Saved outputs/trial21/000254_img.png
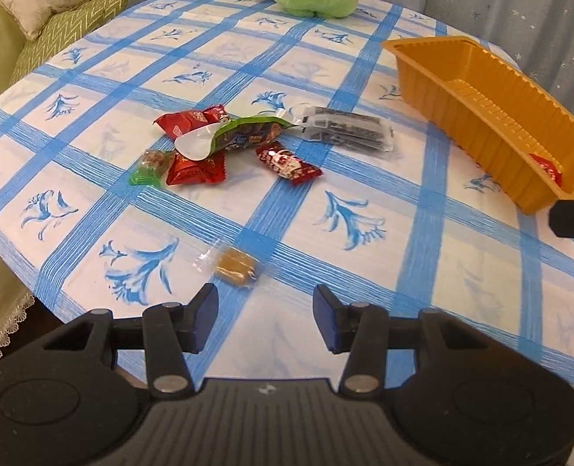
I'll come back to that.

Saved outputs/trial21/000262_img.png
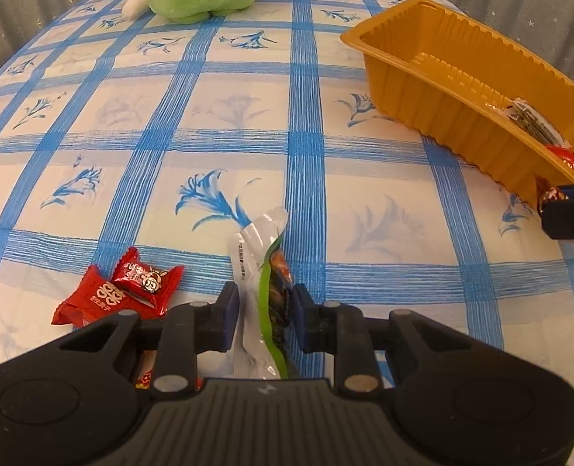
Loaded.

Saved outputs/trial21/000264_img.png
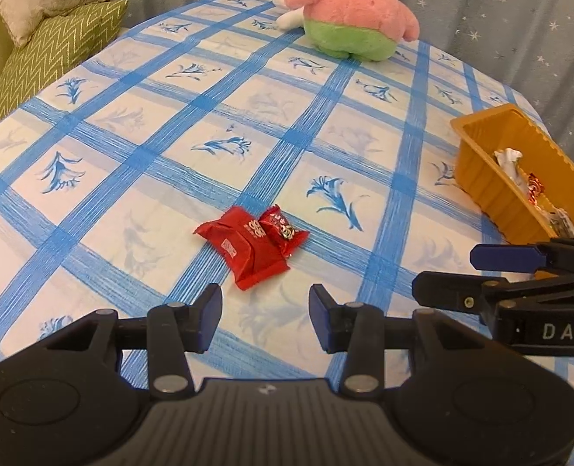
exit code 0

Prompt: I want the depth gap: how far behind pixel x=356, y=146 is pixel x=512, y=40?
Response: 22.4 centimetres

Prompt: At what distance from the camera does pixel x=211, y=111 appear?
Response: 33.1 centimetres

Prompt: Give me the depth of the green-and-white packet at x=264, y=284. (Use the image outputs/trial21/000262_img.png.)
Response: 14.3 centimetres

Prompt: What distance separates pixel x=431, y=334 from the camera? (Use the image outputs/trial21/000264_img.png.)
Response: 7.9 centimetres

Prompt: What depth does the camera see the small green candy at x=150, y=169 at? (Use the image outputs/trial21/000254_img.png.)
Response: 24.0 centimetres

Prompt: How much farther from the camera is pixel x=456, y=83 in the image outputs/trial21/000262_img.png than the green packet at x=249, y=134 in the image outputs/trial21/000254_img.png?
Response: 4.2 centimetres

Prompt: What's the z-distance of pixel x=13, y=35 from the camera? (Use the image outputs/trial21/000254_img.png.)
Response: 67.7 centimetres

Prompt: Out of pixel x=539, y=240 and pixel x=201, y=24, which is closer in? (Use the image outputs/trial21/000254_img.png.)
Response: pixel x=539, y=240

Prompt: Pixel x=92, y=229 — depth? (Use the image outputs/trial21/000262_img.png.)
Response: 19.4 centimetres

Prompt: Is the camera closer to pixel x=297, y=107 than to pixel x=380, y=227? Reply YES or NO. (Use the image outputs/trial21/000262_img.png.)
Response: NO

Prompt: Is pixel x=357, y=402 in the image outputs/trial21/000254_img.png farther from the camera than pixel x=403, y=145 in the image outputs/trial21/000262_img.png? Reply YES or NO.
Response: NO

